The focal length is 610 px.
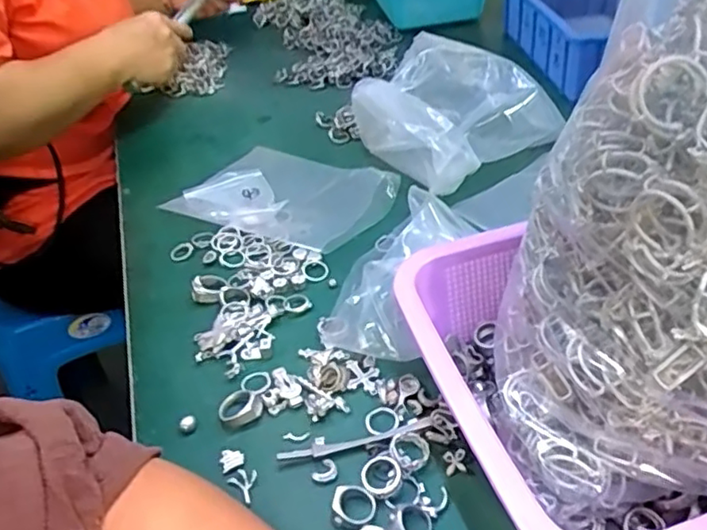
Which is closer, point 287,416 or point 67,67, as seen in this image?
point 287,416

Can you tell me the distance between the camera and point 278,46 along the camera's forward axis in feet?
3.007

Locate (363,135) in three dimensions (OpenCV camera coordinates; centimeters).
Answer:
(1.1, -14.1, 66.8)

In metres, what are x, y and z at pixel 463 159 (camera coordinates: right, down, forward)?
(0.099, -0.096, 0.551)

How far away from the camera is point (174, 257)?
54.1 cm

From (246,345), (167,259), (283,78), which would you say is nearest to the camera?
(246,345)

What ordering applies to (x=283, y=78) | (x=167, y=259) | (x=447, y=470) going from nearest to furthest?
(x=447, y=470) → (x=167, y=259) → (x=283, y=78)

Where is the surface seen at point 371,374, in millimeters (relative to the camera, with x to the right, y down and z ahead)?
(13, 75, 418)

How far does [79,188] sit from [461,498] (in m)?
0.631

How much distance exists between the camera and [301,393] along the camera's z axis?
0.409 m

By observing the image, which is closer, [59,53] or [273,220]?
[273,220]

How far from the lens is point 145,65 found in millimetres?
703

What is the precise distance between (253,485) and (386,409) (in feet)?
0.308

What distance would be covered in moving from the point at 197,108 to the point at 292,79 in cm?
13.0

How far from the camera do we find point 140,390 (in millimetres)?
424

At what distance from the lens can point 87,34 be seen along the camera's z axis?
693mm

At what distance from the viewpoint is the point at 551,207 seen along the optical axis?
296mm

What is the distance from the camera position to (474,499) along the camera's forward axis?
0.345 meters

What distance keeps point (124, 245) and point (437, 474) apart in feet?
1.193

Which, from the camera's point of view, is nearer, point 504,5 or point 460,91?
point 460,91

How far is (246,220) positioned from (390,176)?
0.470 ft

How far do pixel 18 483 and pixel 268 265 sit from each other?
0.932 ft

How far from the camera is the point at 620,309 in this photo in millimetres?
246
